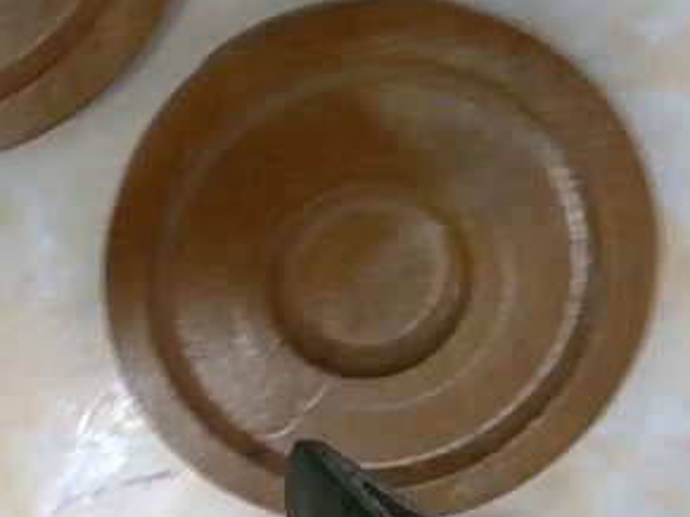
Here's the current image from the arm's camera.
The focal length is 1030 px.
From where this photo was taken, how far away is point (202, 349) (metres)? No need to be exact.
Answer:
I'd estimate 0.21m.
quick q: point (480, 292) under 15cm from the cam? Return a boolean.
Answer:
False
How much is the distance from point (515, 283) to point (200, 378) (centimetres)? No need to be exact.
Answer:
roughly 7cm
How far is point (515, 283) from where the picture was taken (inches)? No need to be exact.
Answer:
About 9in from the camera.
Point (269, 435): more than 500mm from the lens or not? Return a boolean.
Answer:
False
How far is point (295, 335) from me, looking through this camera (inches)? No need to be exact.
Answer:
Depth: 9in.
